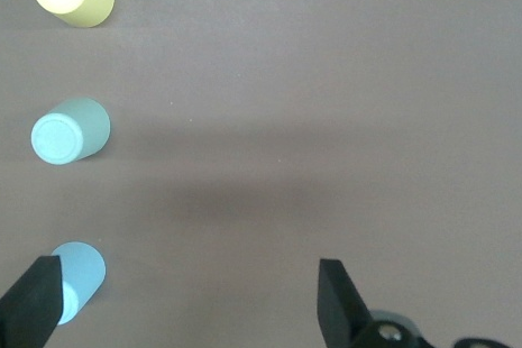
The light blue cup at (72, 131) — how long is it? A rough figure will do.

0.10 m

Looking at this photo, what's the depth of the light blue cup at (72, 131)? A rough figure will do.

0.46 m

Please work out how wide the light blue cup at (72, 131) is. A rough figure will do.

0.06 m

